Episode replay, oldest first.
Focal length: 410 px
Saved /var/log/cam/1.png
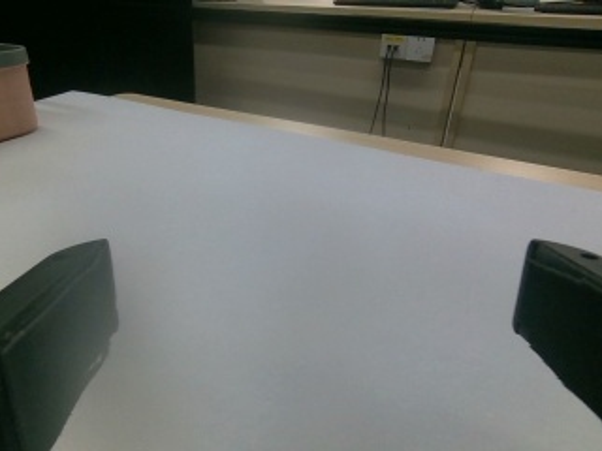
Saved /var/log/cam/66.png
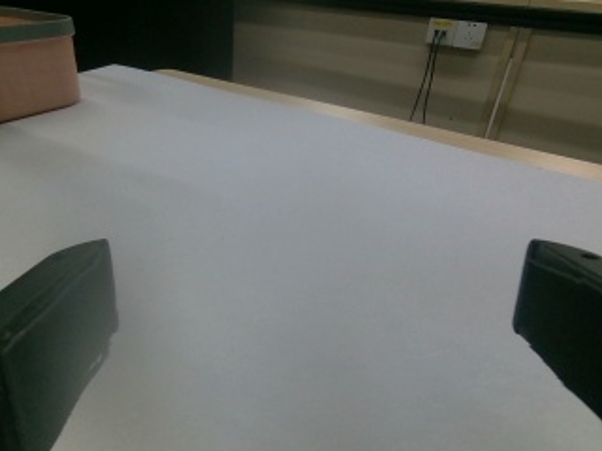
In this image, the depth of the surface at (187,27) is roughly 4.3 feet.
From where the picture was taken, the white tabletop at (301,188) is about 1.1 feet away.
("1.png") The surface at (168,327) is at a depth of 0.7 feet.
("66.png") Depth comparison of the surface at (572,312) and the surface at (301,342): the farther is the surface at (301,342).
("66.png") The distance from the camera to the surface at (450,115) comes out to 4.8 feet.
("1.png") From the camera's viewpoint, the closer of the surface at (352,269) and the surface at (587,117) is the surface at (352,269).
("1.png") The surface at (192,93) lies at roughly 4.6 feet from the camera.
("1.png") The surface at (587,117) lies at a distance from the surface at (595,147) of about 0.3 feet.
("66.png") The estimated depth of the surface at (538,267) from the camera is 0.3 feet.
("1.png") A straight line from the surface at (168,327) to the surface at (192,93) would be 4.4 feet long.
